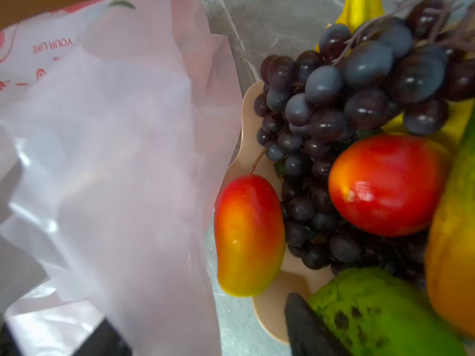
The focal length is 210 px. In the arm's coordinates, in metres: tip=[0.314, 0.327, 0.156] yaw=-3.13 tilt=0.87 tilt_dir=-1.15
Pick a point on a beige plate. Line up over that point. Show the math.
Beige plate: at (272, 304)
Going straight down, the gripper lands at: (250, 291)
Offset right in the picture: about 0.008 m
Offset up in the picture: about -0.011 m
Picture right, in the arm's axes = (cos(yaw), sin(yaw)) = (cos(-3.13), sin(-3.13)) = (-1.000, -0.012)
Picture up, in the arm's axes = (-sin(yaw), cos(yaw)) = (0.012, -1.000)
Move = offset right * picture right + offset up * picture up = 0.008 * (-1.000, -0.012) + (-0.011) * (0.012, -1.000) = (-0.008, 0.011) m
Goal = tip + move = (0.314, 0.327) + (-0.008, 0.011) = (0.306, 0.338) m
Distance to move = sqrt((-0.008)^2 + 0.011^2) = 0.014 m
Lined up before moving (within 0.02 m)? 0.014 < 0.02, so yes
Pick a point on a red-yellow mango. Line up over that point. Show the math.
Red-yellow mango: at (246, 236)
Going straight down, the gripper lands at: (250, 291)
Offset right in the picture: about 0.002 m
Offset up in the picture: about 0.032 m
Picture right, in the arm's axes = (cos(yaw), sin(yaw)) = (cos(-3.13), sin(-3.13)) = (-1.000, -0.012)
Picture up, in the arm's axes = (-sin(yaw), cos(yaw)) = (0.012, -1.000)
Move = offset right * picture right + offset up * picture up = 0.002 * (-1.000, -0.012) + 0.032 * (0.012, -1.000) = (-0.002, -0.032) m
Goal = tip + move = (0.314, 0.327) + (-0.002, -0.032) = (0.312, 0.295) m
Distance to move = sqrt((-0.002)^2 + (-0.032)^2) = 0.032 m
Lined up before moving (within 0.02 m)? 0.032 >= 0.02, so no
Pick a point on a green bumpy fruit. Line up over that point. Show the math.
Green bumpy fruit: at (377, 321)
Going straight down, the gripper lands at: (250, 291)
Offset right in the picture: about 0.064 m
Offset up in the picture: about -0.005 m
Picture right, in the arm's axes = (cos(yaw), sin(yaw)) = (cos(-3.13), sin(-3.13)) = (-1.000, -0.012)
Picture up, in the arm's axes = (-sin(yaw), cos(yaw)) = (0.012, -1.000)
Move = offset right * picture right + offset up * picture up = 0.064 * (-1.000, -0.012) + (-0.005) * (0.012, -1.000) = (-0.064, 0.004) m
Goal = tip + move = (0.314, 0.327) + (-0.064, 0.004) = (0.250, 0.331) m
Distance to move = sqrt((-0.064)^2 + 0.004^2) = 0.064 m
Lined up before moving (within 0.02 m)? 0.064 >= 0.02, so no
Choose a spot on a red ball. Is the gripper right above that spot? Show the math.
Red ball: at (384, 187)
Going straight down, the gripper lands at: (250, 291)
Offset right in the picture: about 0.075 m
Offset up in the picture: about 0.048 m
Picture right, in the arm's axes = (cos(yaw), sin(yaw)) = (cos(-3.13), sin(-3.13)) = (-1.000, -0.012)
Picture up, in the arm's axes = (-sin(yaw), cos(yaw)) = (0.012, -1.000)
Move = offset right * picture right + offset up * picture up = 0.075 * (-1.000, -0.012) + 0.048 * (0.012, -1.000) = (-0.074, -0.049) m
Goal = tip + move = (0.314, 0.327) + (-0.074, -0.049) = (0.240, 0.278) m
Distance to move = sqrt((-0.074)^2 + (-0.049)^2) = 0.089 m
Lined up (within 0.02 m)? 0.089 >= 0.02, so no
